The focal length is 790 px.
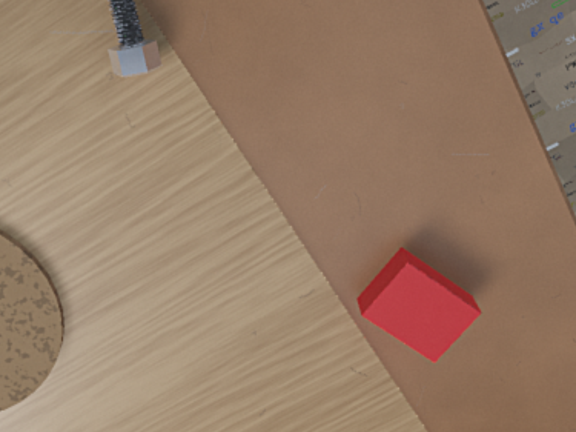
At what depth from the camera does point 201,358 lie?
13.77 inches

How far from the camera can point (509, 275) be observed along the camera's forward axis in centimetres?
34.3

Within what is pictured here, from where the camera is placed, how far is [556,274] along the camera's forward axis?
344 millimetres

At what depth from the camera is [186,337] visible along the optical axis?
1.132 feet

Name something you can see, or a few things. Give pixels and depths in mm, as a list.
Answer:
- block (418,305): 328 mm
- bolt (126,20): 281 mm

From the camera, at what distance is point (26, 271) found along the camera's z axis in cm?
32.4

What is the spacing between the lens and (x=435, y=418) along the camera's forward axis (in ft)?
1.215

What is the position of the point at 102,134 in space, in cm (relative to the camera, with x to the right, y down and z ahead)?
(-7.2, -3.2, 30.8)

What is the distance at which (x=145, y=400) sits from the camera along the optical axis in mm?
356

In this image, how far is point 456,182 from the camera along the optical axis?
1.066 feet
